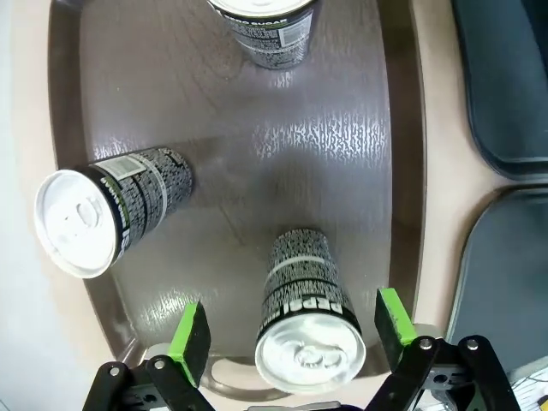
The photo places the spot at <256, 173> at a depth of 23.1 cm.
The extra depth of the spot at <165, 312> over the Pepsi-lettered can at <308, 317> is 14.5 cm.
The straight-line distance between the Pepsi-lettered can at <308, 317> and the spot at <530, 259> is 27.5 cm.
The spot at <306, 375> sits 13.5 cm from the camera.
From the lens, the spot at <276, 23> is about 10.5 cm away.
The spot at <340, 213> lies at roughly 23.6 cm from the camera.
